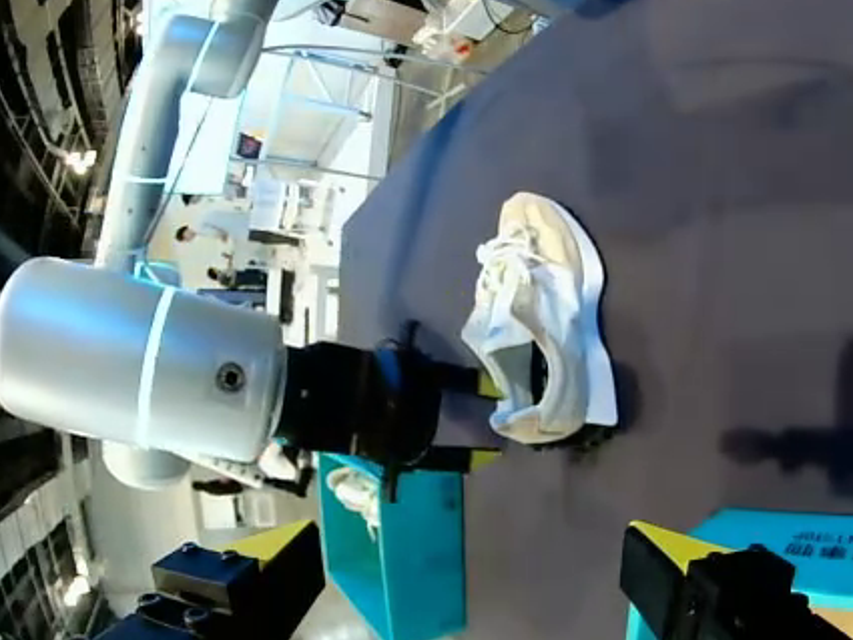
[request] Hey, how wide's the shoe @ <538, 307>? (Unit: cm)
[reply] 13.8
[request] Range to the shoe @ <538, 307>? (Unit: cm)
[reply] 39.0
